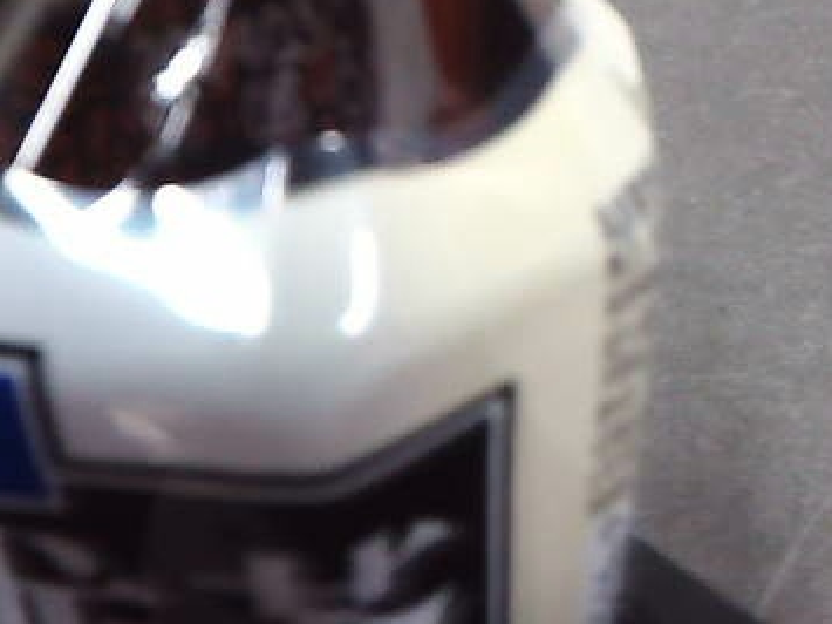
(1) From the gripper's perspective, how far above or below its aim is the bottle near <237, 296>?
Solution: Up by 4.8 cm
(2) Relative to the gripper, how far over to the left or right is the bottle near <237, 296>?
Solution: Left by 0.3 cm
